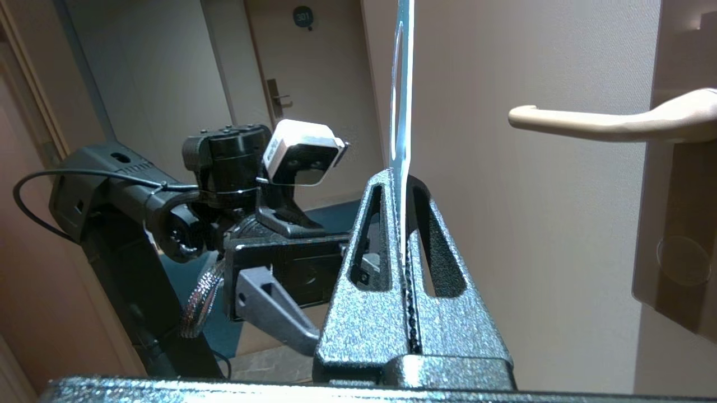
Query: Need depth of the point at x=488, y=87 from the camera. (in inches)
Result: The point at x=488, y=87 sits about 17.8 inches away.
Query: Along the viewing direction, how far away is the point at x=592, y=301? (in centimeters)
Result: The point at x=592, y=301 sits about 36.0 centimeters away.
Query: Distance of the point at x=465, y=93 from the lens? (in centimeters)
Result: Its depth is about 51.2 centimeters.
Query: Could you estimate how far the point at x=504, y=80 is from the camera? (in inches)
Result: 16.5 inches or so.
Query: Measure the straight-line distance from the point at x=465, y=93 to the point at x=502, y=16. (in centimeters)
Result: It comes to 13.1 centimeters.
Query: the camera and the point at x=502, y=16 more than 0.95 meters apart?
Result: nope
